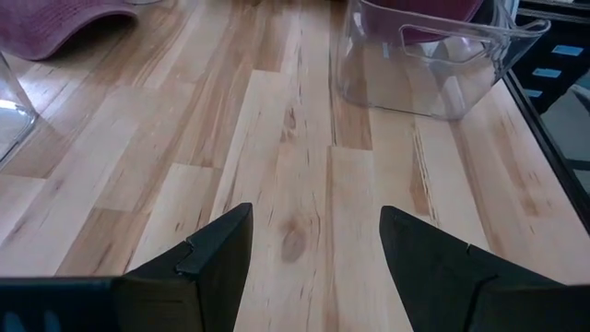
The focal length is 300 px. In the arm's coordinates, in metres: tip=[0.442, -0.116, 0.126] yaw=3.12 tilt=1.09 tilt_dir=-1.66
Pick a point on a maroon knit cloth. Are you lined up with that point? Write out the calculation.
Maroon knit cloth: pixel (40, 22)
Where the gripper would land, going straight down: (291, 315)
Offset right in the image ≈ -0.264 m
Offset up in the image ≈ 0.248 m
Image right, in the arm's axes = (cos(yaw), sin(yaw)) = (cos(3.12), sin(3.12)) = (-1.000, 0.022)
Image up, in the arm's axes = (-sin(yaw), cos(yaw)) = (-0.022, -1.000)
Move = offset right × image right + offset up × image up = -0.264 × (-1.000, 0.022) + 0.248 × (-0.022, -1.000) = (0.259, -0.254) m
Goal = tip + move = (0.442, -0.116) + (0.259, -0.254) = (0.701, -0.370) m
Distance to move = √(0.259² + (-0.254)²) = 0.363 m
Lined up (within 0.02 m)? 0.363 ≥ 0.02, so no
